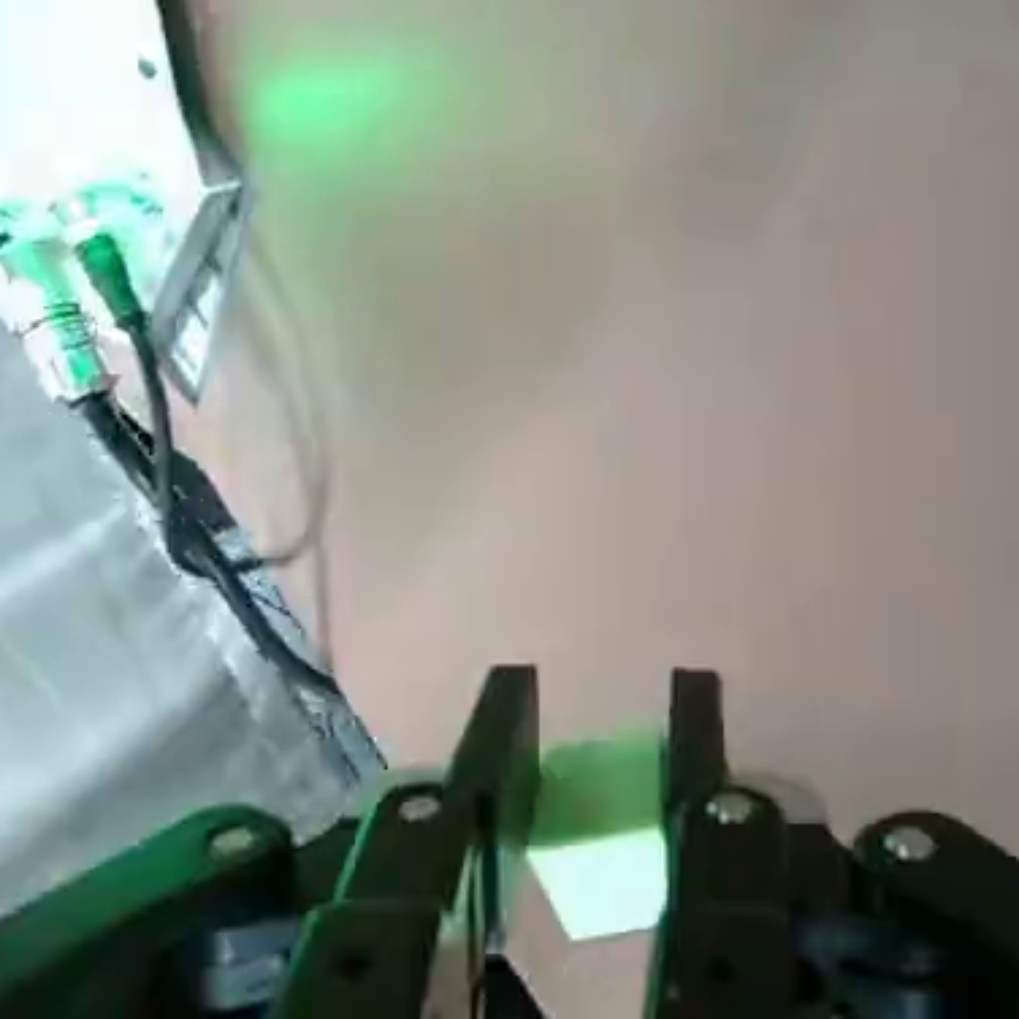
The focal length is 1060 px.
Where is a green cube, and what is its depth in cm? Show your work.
Pixel: (597, 879)
Endpoints: (593, 739), (598, 937)
Apparent size = sqrt((598 - 593)^2 + (937 - 739)^2) = 198 px
True size ≈ 2.8 cm
Depth = focal length * true size / apparent size = 1060 * 2.8 / 198 = 15.0 cm
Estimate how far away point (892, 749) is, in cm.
25.1
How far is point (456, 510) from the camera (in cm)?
36.3
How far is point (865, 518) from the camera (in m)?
0.232
